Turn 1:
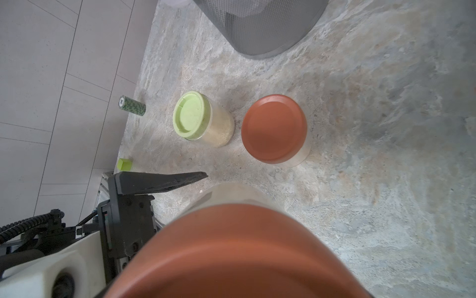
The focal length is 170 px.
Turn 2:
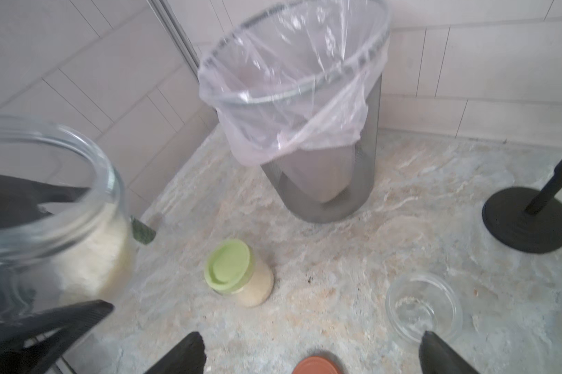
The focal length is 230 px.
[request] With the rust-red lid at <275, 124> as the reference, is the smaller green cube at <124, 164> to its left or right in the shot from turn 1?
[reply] left
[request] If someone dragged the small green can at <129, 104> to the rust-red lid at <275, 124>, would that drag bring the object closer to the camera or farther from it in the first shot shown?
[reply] closer
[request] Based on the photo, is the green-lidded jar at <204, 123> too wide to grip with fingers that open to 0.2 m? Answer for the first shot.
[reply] no
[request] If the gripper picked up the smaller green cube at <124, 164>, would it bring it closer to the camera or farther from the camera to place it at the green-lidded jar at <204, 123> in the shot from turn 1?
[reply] closer
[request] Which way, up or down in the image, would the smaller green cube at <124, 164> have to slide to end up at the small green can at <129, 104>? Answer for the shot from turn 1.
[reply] up
